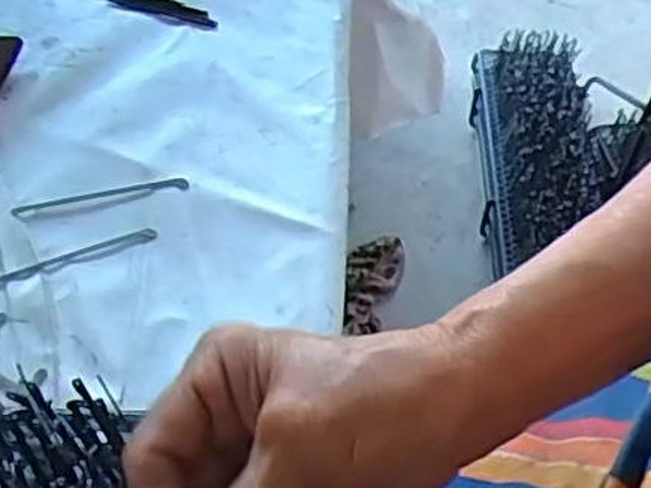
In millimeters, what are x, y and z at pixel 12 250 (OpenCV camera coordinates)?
(-194, 4, 530)

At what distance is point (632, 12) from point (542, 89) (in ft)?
1.429

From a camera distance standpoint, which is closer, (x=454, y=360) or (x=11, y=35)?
(x=454, y=360)

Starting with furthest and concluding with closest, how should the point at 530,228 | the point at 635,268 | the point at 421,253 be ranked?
the point at 421,253, the point at 530,228, the point at 635,268

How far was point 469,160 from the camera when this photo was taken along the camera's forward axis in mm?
1334

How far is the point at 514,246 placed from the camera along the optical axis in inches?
43.12

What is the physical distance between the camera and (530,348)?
28.3 cm

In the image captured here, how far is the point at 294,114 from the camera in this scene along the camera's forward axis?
0.594 m

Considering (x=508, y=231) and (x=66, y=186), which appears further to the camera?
(x=508, y=231)

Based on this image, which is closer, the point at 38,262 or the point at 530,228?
the point at 38,262

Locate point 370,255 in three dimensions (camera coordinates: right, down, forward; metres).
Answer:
(0.062, 0.015, 1.184)

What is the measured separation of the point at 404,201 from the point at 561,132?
0.241 metres

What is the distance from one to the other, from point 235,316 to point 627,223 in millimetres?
261

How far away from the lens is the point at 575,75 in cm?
127.5

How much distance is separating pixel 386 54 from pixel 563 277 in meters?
0.559

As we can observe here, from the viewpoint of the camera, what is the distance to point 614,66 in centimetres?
144.1

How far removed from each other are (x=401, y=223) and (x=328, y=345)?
96.3 cm

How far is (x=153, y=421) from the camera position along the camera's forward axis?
0.272m

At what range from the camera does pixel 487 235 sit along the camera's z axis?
47.22 inches

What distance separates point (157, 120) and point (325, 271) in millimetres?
175

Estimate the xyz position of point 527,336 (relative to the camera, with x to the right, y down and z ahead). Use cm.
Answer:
(6.6, 3.0, 28.3)

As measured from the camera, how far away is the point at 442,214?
1249 mm

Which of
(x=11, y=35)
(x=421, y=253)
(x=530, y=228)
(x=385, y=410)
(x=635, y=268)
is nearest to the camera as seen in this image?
(x=385, y=410)
